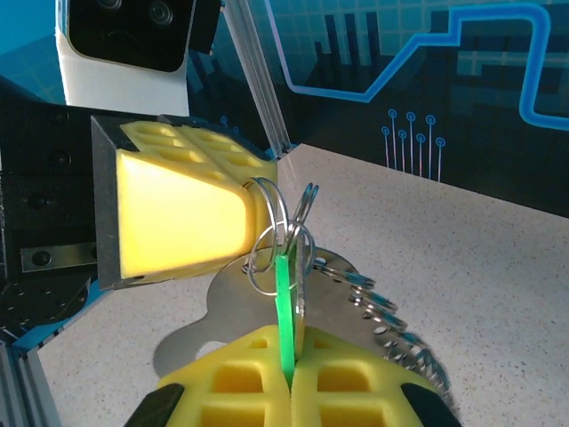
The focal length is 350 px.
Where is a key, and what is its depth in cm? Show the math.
Position in the image: (284, 298)
Edges: (280, 254), (290, 385)
Size in the image = √((290 − 280)² + (385 − 254)²) = 131 px
True size ≈ 2.6 cm
Depth = focal length × true size ÷ size in the image = 350 × 2.6 ÷ 131 = 6.9 cm
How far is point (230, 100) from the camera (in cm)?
80.6
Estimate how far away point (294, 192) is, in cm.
74.5
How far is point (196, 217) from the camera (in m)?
0.086
